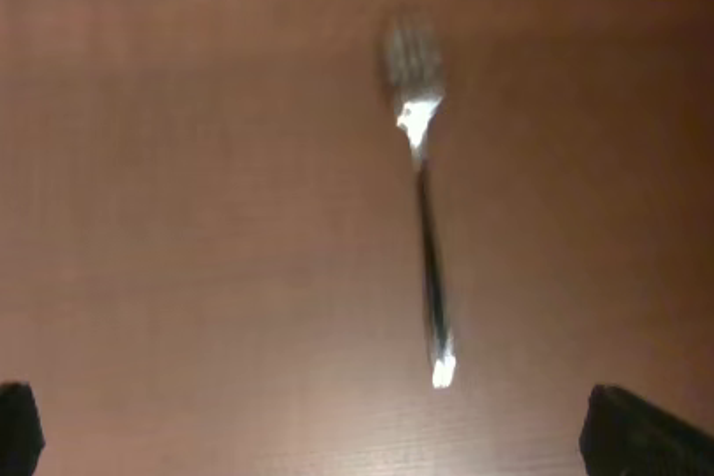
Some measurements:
### How far should the fingers shift up or down, in the wrist frame, to be in line with the fork? Measure in mm. Roughly is fine.
Approximately 12 mm up.

### Report the distance the fork lies ahead of the fingertips along the gripper's heading. Measure in mm. Roughly is fine.
264 mm along the approach axis.

### So is the fork left of the fingers, or right of them?
Confirmed: right.

